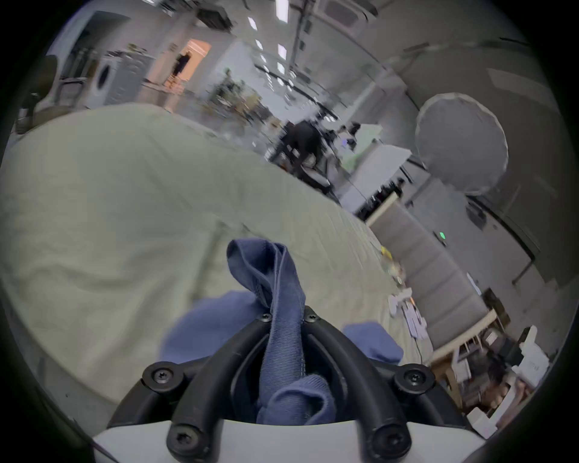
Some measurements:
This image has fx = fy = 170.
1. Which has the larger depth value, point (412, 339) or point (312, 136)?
point (312, 136)
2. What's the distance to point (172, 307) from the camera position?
18.2 centimeters
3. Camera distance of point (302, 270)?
42.4 centimeters
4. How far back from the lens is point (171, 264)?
22.6 centimeters
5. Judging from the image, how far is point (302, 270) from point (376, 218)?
117.4 centimeters
